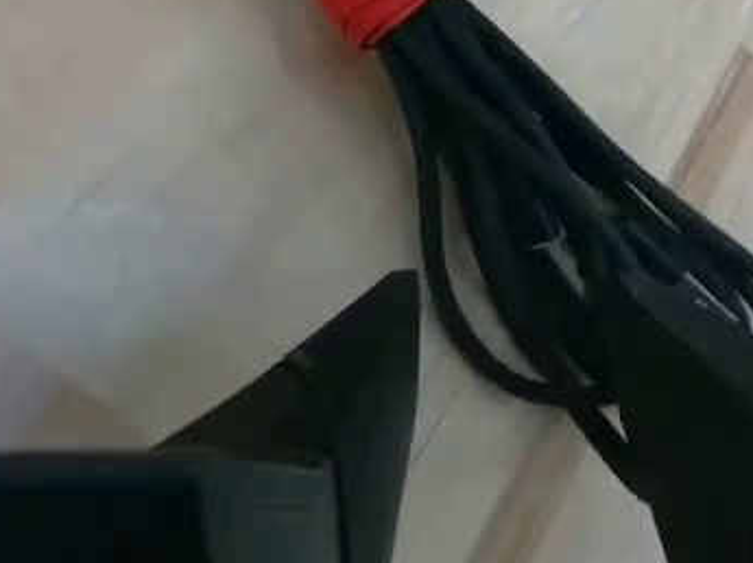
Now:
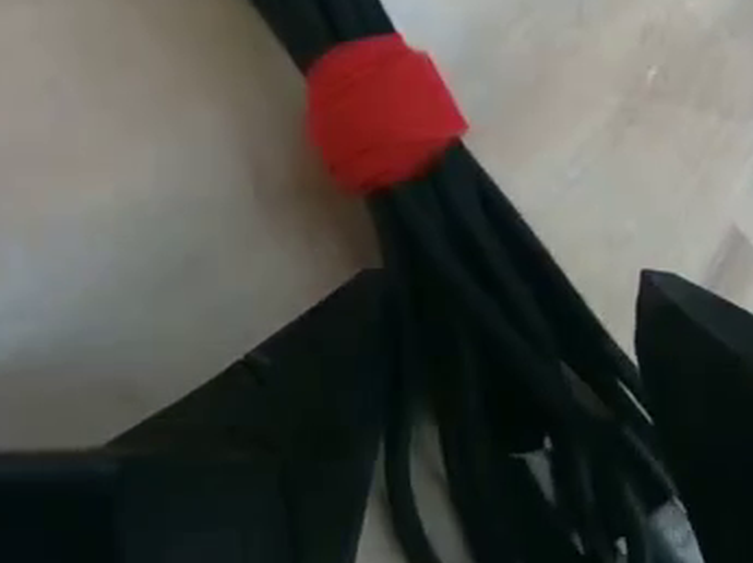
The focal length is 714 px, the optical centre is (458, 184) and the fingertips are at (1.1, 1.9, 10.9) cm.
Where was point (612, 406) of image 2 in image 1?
[619, 205]
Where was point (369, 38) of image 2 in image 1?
out of view
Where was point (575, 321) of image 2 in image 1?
[584, 143]
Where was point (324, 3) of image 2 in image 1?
out of view
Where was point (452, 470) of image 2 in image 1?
[489, 272]
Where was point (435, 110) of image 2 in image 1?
out of view
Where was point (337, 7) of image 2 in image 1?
out of view
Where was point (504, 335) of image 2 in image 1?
[516, 152]
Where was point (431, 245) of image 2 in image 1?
[436, 77]
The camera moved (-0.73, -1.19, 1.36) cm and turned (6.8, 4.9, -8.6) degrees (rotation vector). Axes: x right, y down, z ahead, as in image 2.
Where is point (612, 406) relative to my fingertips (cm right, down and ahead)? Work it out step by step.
In image 1: (619, 205)
Lens distortion: small
With the camera's turn undone = (619, 205) rotated by (-6.8, -4.9, 8.6) degrees = (546, 309)
Disparity in y = 309 - 406 = -97 px
Pixels from centre = 309 - 184 = 125 px
Depth = (focal length × move down - pixels from centre × move ahead) / disparity = (714 × (-1.19) - 125 × 1.36) / (-97) = (-849.66 - 170) / (-97) = -1019.66 / (-97) = 10.5 cm
Right of the camera = (x - centre x) × depth / focal length = (612 - 458) × 10.5 / 714 = 2.3 cm
Down from the camera = (y - centre y) × depth / focal length = (406 - 184) × 10.5 / 714 = 3.3 cm
Offset = (right, down, depth) - fingertips = (2.3, 3.3, 10.5) - (1.1, 1.9, 10.9) = (1.2, 1.4, -0.4) cm
Would closing now pinch that exact spot? maybe
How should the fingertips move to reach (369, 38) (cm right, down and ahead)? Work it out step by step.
In image 1: out of view, so can't triangulate
Depth ≈ 9.9 cm
Right of the camera = (x - centre x) × depth / focal length = (369 - 458) × 9.9 / 714 = -1.2 cm
Down from the camera = (y - centre y) × depth / focal length = (38 - 184) × 9.9 / 714 = -2.0 cm
Offset = (right, down, depth) - fingertips = (-1.2, -2.0, 9.9) - (1.1, 1.9, 10.9) = (-2.3, -3.9, -1.0) cm
Would closing now pinch that exact spot? no
